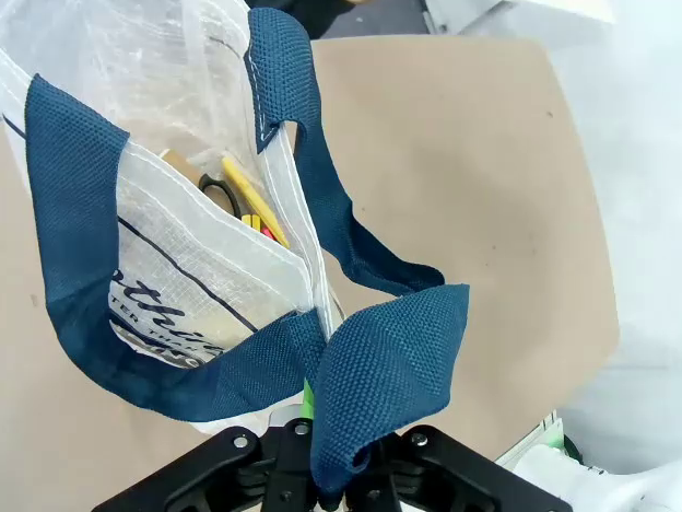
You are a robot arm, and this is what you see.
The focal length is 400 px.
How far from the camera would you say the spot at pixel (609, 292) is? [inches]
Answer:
24.5 in.
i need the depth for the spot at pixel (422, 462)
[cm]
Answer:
8.9 cm.
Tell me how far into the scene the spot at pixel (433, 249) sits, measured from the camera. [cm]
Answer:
45.9 cm.
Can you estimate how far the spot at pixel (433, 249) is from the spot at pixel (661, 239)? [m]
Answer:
0.867 m.
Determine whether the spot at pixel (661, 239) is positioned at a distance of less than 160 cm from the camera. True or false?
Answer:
True.
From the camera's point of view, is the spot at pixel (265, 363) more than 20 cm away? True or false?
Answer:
False.
